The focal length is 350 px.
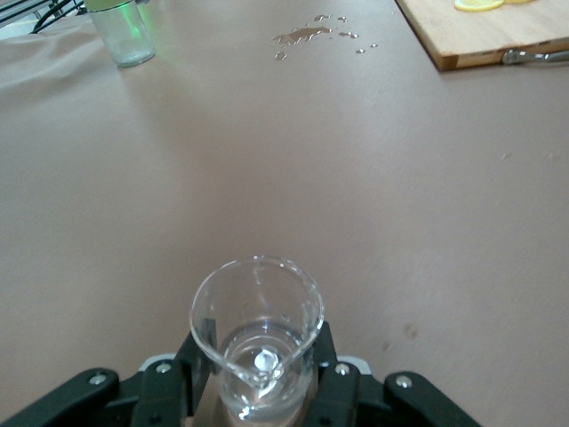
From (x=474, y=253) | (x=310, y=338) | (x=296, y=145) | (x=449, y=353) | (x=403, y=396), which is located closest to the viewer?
(x=403, y=396)

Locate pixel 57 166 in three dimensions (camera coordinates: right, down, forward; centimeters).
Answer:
(-24.5, -5.1, 36.4)

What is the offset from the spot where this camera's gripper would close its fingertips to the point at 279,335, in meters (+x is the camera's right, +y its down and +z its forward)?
(0.007, 0.000, 0.006)

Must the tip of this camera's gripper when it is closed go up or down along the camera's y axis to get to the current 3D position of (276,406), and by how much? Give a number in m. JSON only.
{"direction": "down", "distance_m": 0.021}

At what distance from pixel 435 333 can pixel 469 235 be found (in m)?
0.07

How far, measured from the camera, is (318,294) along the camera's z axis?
19.2 centimetres

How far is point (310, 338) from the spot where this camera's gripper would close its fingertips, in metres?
0.03

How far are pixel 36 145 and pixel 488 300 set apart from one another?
0.48 meters

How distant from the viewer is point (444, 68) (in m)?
0.37

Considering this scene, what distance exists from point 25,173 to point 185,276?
26.6 centimetres

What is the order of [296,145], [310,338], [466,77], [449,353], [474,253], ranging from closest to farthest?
[310,338], [449,353], [474,253], [296,145], [466,77]

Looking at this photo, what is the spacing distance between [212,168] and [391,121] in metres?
0.17

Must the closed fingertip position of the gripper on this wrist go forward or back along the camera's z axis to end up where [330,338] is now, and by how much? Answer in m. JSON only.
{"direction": "back", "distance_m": 0.023}

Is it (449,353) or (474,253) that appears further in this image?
(474,253)

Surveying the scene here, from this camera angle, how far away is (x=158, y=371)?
0.11 m

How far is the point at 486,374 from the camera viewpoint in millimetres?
156

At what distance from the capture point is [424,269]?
0.659 feet

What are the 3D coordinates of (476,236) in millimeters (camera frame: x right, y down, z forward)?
(117, 13, 212)

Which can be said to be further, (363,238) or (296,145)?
(296,145)

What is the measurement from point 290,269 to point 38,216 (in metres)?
0.24

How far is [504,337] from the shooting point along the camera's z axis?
0.547 feet

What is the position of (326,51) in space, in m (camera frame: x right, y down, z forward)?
(0.054, -0.223, 0.465)

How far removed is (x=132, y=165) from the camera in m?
0.34

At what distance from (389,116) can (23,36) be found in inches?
38.30

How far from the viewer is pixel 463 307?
181 millimetres

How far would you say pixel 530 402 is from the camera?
0.15 metres

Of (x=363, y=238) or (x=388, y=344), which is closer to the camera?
(x=388, y=344)
